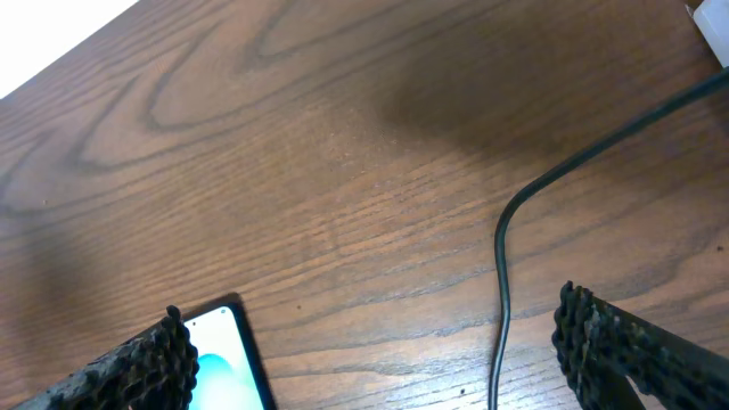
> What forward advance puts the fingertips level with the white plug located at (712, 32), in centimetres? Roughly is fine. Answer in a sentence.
Projected onto the approach axis, the distance from the fingertips to the white plug located at (712, 32) comes to 13 centimetres.
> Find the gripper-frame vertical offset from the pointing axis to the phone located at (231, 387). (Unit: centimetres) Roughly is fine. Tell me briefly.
The gripper should go 15 centimetres down.
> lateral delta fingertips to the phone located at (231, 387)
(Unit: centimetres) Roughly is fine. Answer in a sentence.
Seen from the wrist camera, the phone located at (231, 387) is offset from the fingertips by 9 centimetres left.
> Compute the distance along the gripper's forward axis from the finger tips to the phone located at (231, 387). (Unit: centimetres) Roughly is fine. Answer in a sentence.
The approach depth from the fingertips to the phone located at (231, 387) is about 10 centimetres.
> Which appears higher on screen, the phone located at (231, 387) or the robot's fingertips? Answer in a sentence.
In the picture, the robot's fingertips appear higher than the phone located at (231, 387).
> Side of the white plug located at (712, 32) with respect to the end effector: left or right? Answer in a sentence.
To center on the white plug located at (712, 32), the arm must translate right.
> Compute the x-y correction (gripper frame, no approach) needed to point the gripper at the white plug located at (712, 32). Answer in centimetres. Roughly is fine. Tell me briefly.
Shift 18 centimetres right and 7 centimetres up.
